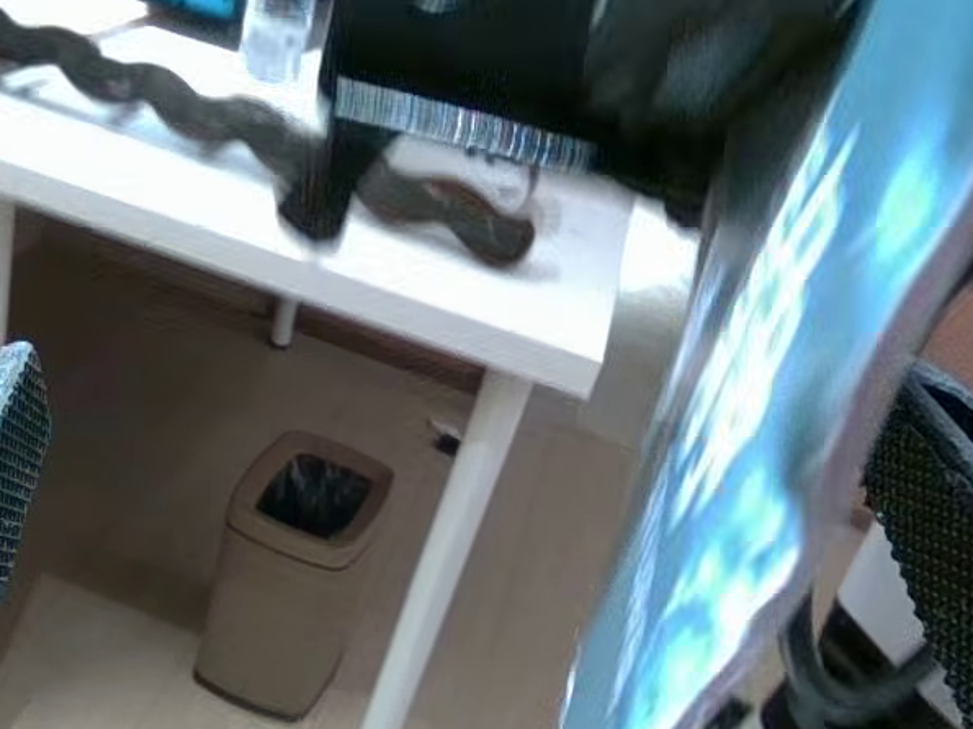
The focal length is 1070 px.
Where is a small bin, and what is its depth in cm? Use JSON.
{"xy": [313, 489], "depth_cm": 131.9}
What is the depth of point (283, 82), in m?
1.001
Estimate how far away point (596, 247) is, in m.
0.952
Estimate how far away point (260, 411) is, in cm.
190.0
